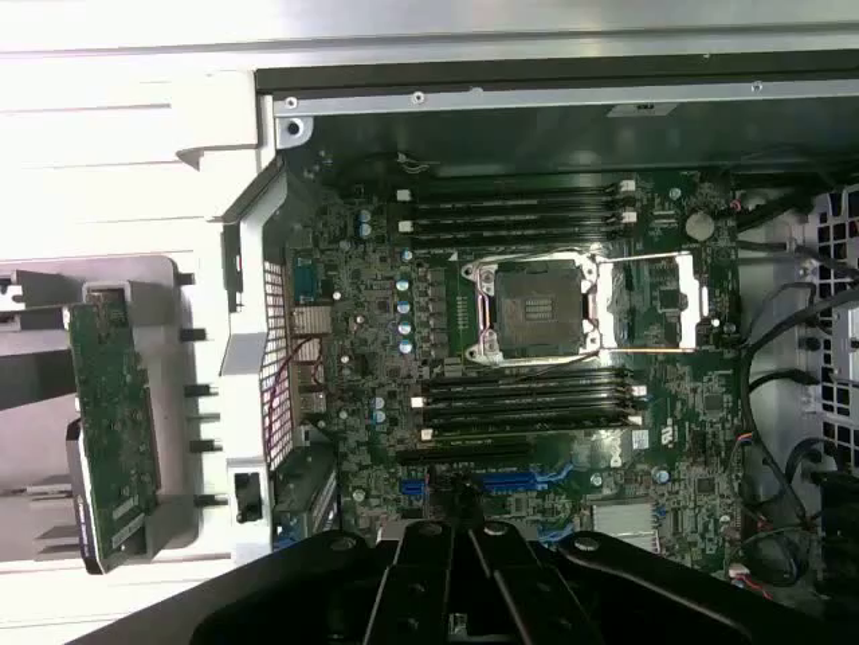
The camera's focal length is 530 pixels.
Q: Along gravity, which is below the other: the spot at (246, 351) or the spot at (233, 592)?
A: It's the spot at (246, 351).
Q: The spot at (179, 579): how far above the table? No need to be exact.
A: It's 0cm up.
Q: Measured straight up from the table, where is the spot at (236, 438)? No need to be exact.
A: It's 17cm up.
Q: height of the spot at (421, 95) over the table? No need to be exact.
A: It's 16cm up.
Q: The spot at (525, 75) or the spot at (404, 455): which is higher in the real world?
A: The spot at (525, 75) is higher.
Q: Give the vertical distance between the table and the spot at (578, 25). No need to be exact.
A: Its height is 0cm.
